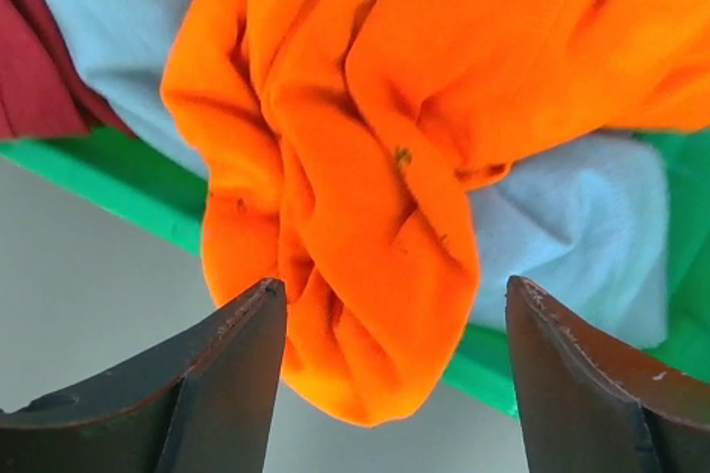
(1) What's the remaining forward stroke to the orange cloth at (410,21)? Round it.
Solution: 6 centimetres
